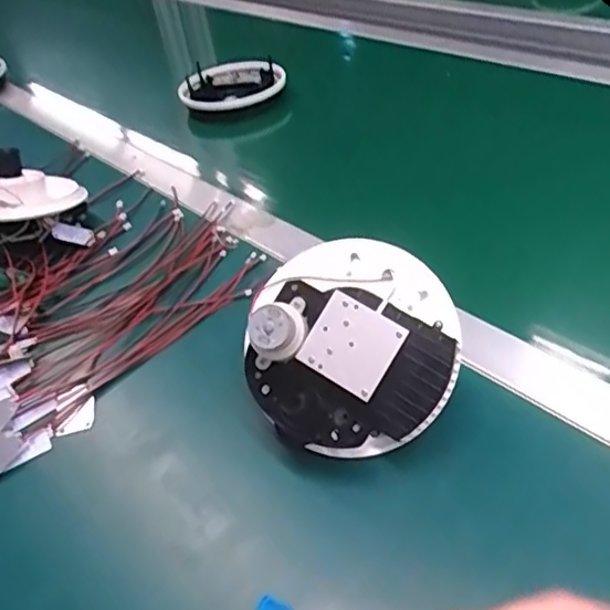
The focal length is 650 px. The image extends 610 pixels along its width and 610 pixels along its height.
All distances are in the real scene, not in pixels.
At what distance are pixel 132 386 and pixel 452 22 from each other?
51.16 inches

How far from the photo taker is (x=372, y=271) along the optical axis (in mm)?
391

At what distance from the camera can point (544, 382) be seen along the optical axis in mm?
372

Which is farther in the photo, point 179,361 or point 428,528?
point 179,361

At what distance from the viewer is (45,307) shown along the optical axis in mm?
518

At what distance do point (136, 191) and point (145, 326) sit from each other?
0.204 meters

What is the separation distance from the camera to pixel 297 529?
35.0 cm

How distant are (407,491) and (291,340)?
0.105 m

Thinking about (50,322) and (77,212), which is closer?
(50,322)

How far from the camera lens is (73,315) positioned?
0.511 metres

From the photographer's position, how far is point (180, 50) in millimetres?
1430

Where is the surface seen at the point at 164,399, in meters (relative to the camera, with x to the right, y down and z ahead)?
(-0.093, 0.063, 0.430)

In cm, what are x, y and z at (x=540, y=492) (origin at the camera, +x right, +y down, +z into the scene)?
(12.5, 10.0, 34.5)

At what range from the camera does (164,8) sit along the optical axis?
133.8cm

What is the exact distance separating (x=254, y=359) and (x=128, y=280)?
20.4cm

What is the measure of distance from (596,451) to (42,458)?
326 millimetres

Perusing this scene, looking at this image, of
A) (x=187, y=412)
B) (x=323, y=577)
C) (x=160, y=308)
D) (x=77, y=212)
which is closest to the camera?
(x=323, y=577)

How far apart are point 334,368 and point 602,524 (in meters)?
0.156

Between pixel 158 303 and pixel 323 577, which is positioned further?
pixel 158 303

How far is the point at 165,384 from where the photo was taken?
0.443m

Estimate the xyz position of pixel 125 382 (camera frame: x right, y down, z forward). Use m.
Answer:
(-0.125, 0.054, 0.451)

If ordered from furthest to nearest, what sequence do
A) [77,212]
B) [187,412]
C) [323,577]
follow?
[77,212] → [187,412] → [323,577]

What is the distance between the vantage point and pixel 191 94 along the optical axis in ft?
2.591
